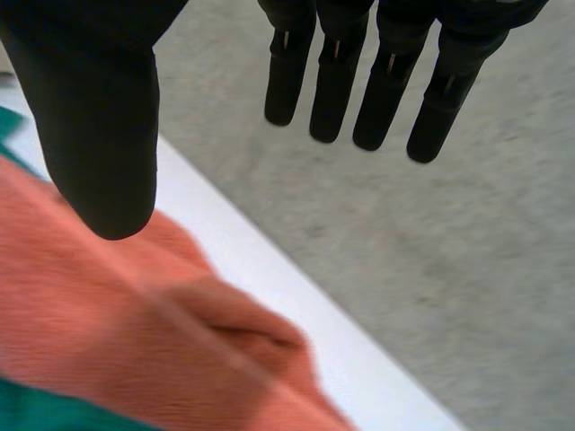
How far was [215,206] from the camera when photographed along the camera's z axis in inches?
24.51

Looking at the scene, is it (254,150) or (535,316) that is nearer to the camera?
(535,316)

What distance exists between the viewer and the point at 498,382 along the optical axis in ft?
1.726

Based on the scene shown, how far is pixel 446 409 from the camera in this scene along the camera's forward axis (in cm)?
55.4

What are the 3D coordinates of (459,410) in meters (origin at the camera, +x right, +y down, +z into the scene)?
(0.274, 0.310, 0.548)

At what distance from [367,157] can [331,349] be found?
299mm

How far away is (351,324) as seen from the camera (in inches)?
23.03

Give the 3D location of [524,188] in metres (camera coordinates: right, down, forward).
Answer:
(0.339, -0.035, 0.495)

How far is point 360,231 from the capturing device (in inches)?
22.99

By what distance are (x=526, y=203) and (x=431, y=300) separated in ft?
0.642

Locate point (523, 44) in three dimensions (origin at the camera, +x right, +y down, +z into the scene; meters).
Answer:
(0.330, -0.232, 0.484)

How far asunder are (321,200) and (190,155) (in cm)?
27.7

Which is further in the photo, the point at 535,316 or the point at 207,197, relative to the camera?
the point at 207,197

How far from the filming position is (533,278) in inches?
19.65

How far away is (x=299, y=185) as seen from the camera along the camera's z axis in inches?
24.29

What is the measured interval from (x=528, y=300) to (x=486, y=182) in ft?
0.588

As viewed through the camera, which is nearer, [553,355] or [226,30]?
[553,355]

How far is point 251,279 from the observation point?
510 millimetres

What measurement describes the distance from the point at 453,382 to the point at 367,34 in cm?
56.3

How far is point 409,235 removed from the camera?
557 mm

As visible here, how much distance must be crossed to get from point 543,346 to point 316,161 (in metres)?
0.433
